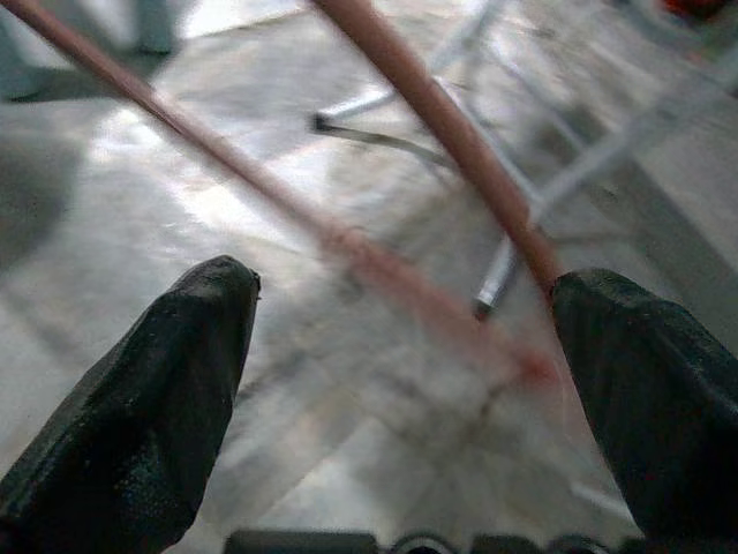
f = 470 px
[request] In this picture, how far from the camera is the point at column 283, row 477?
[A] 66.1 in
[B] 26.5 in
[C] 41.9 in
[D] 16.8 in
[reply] [B] 26.5 in
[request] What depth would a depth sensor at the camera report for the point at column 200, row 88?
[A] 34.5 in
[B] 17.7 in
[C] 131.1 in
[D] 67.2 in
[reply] [A] 34.5 in
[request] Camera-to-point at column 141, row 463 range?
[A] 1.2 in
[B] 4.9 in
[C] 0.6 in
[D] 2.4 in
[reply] [D] 2.4 in
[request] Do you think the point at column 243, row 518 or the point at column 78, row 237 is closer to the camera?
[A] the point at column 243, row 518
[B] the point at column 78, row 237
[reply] [A] the point at column 243, row 518
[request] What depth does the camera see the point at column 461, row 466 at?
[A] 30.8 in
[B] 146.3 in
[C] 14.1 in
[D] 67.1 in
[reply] [A] 30.8 in
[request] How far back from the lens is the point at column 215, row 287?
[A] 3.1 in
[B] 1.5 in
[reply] [A] 3.1 in
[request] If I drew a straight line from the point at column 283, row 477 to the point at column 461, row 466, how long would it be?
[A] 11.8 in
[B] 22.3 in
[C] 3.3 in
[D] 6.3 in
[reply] [A] 11.8 in
